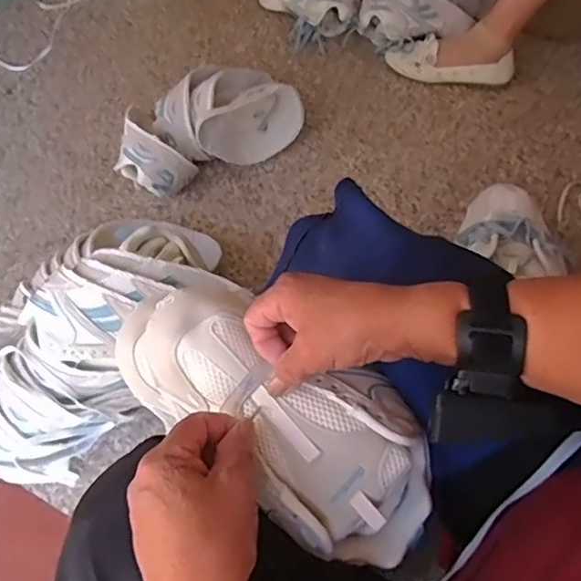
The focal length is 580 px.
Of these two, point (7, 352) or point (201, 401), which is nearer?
point (201, 401)

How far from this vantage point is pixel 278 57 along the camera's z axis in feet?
3.722

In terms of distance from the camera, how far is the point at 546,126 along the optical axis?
103.7 centimetres

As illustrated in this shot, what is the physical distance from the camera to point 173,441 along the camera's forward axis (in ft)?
1.102

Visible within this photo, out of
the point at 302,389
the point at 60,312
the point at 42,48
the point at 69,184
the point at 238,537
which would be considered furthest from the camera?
the point at 42,48

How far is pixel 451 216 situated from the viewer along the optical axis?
96.9cm

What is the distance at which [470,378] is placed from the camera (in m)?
0.351

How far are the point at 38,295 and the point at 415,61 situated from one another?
802mm

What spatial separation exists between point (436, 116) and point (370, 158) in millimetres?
166

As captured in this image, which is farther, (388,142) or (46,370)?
(388,142)

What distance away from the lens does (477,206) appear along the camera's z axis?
862 millimetres

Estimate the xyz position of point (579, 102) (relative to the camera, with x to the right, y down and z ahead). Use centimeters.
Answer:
(54.2, -35.4, 105.5)

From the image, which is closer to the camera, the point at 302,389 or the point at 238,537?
the point at 238,537

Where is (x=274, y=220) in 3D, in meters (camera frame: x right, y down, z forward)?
(-0.027, -0.122, 0.973)

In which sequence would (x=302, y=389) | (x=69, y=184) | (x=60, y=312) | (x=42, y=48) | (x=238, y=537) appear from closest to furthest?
(x=238, y=537), (x=302, y=389), (x=60, y=312), (x=69, y=184), (x=42, y=48)

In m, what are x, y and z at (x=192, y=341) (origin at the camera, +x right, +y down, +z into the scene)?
(-0.066, 0.033, 0.391)

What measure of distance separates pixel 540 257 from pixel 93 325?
1.834 feet

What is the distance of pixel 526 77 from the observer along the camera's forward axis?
110.9cm

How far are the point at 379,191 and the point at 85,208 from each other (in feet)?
1.682

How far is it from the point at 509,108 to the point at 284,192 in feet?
1.499

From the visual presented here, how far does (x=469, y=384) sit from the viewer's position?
0.352m

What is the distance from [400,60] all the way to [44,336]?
2.702ft

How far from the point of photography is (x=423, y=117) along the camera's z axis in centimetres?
106.0
